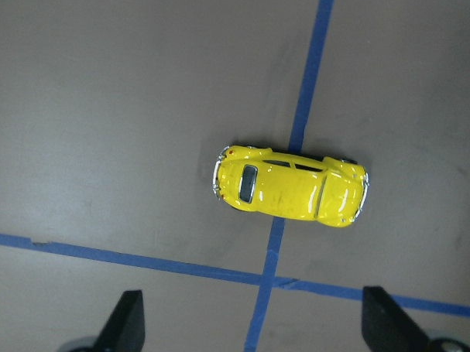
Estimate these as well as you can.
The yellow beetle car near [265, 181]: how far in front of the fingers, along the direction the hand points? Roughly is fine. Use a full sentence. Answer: In the pointing direction, the distance still to close between the jaws and the yellow beetle car near [265, 181] is 9 cm.
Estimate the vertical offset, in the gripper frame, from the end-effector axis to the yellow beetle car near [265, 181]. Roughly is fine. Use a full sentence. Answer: The up/down move of the end effector in its own frame that lines it up with the yellow beetle car near [265, 181] is 4 cm up.
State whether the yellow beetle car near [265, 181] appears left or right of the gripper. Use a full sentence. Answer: The lateral correction needed for the yellow beetle car near [265, 181] is to the right.
